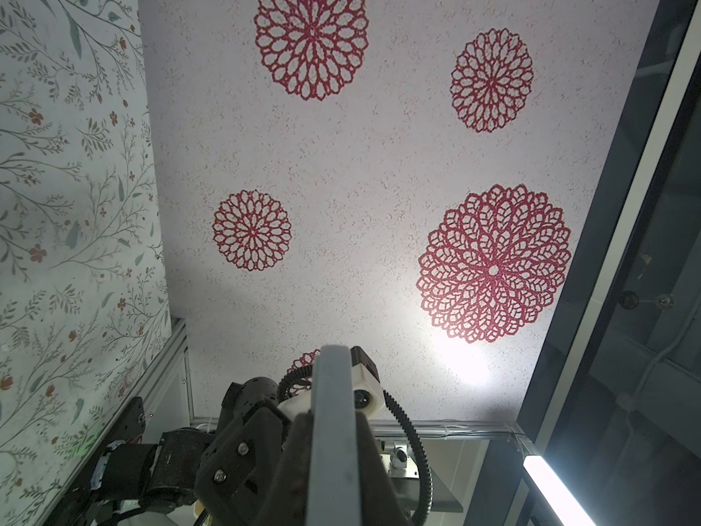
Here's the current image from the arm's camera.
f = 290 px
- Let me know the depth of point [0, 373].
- 24.7 cm
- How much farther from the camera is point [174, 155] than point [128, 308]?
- 12.4 cm
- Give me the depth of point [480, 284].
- 75.9 cm
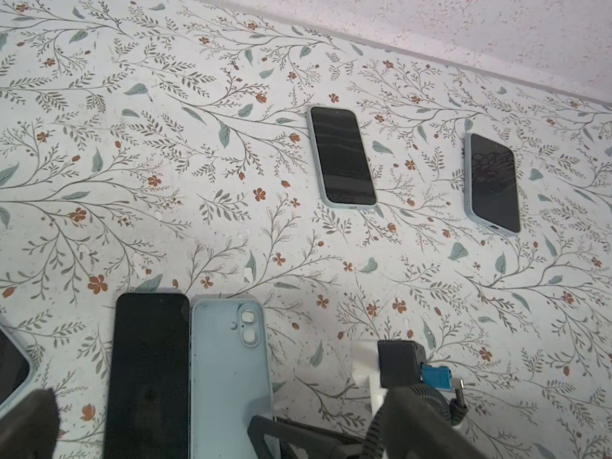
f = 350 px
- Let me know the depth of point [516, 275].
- 52.9 cm
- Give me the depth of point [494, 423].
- 42.7 cm
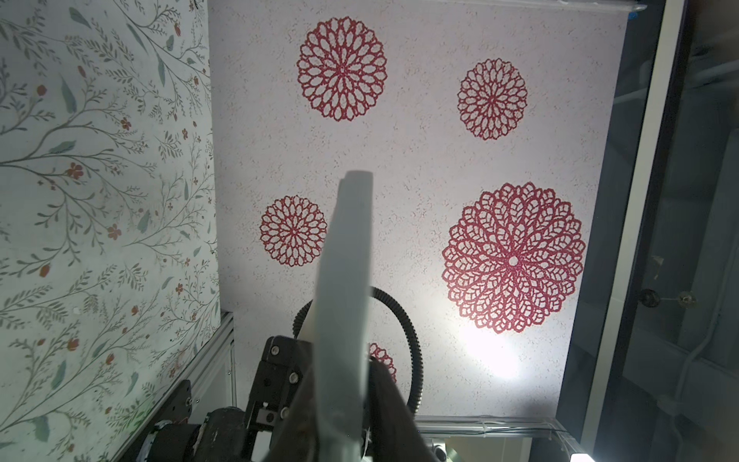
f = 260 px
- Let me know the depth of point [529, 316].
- 71.5 cm
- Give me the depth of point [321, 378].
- 6.4 cm
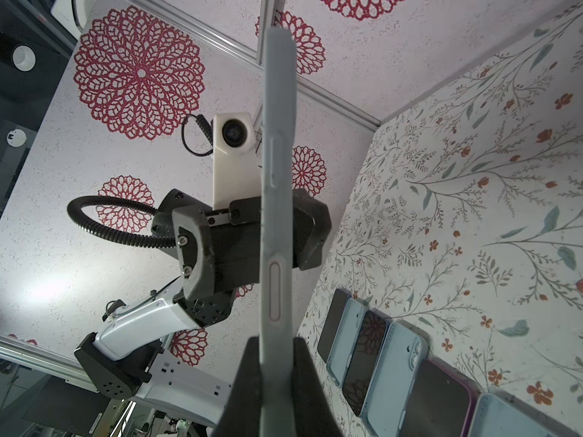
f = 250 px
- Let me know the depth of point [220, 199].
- 22.1 cm
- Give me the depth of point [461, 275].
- 33.2 cm
